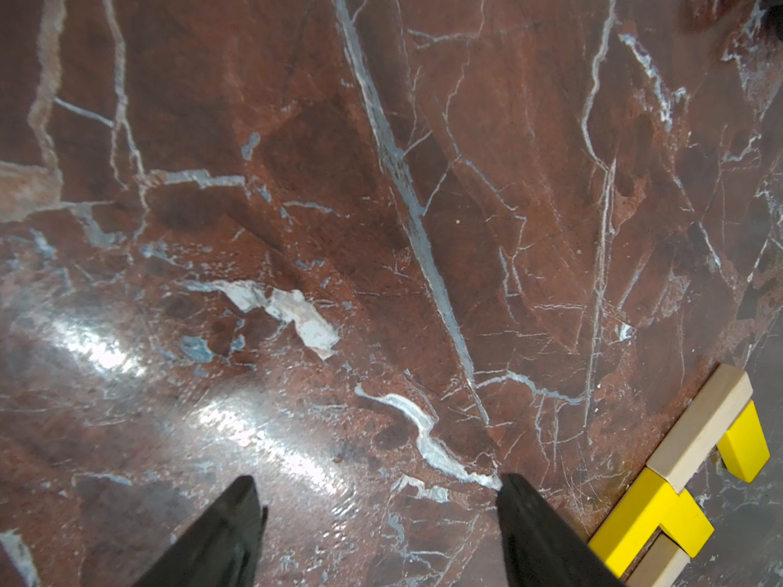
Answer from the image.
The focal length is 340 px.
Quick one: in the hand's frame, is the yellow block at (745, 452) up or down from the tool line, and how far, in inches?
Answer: 5.2 down
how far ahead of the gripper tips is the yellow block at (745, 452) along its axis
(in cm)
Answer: 12.4
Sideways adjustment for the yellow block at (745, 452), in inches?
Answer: 11.3 right
